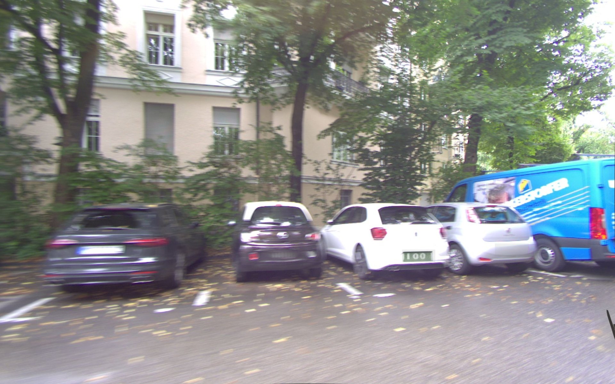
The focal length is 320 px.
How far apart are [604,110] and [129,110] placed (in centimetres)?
8780

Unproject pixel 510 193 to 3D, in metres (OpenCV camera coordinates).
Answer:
(4.95, -0.02, 7.76)

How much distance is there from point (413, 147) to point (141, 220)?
1014 centimetres

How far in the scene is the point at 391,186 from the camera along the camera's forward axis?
35.1ft

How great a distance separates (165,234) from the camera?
491 cm

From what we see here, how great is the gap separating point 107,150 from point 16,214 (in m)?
6.64

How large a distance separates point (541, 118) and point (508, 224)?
92.8 ft

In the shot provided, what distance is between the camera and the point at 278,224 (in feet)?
19.1

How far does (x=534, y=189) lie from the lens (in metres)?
7.14

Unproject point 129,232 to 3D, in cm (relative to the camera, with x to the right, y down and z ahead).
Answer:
(-261, 53, 456)

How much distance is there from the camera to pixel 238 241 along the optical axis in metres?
5.52

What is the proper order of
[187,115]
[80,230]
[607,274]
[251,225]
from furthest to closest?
[187,115] → [607,274] → [251,225] → [80,230]

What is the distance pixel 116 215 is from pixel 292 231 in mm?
2779

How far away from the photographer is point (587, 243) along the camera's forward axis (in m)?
6.05

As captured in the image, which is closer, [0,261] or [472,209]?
[472,209]

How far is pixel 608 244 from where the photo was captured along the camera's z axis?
589cm

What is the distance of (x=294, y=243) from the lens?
5736mm

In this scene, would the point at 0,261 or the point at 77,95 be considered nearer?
the point at 0,261

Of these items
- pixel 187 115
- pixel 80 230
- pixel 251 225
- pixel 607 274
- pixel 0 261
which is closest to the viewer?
pixel 80 230

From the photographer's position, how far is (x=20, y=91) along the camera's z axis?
26.4 feet

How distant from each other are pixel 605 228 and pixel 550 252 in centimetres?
110

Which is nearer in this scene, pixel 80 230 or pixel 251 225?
pixel 80 230

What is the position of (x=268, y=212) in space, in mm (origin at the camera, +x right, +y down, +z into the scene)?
(-763, 325, 5794)
